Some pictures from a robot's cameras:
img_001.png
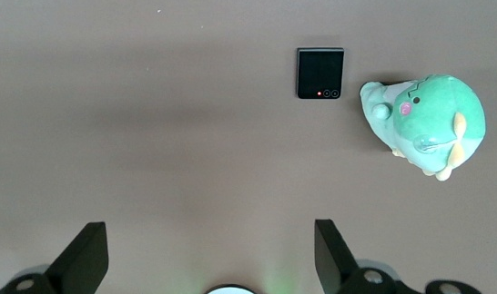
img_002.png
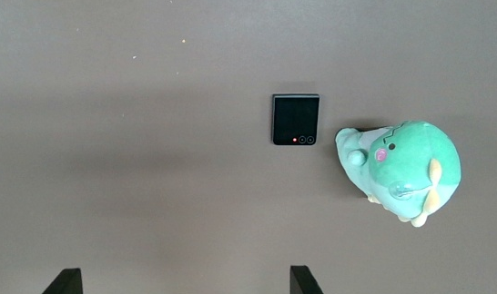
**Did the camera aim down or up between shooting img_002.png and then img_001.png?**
Down.

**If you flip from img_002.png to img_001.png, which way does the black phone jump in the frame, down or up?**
Up.

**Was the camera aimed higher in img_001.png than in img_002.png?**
No.

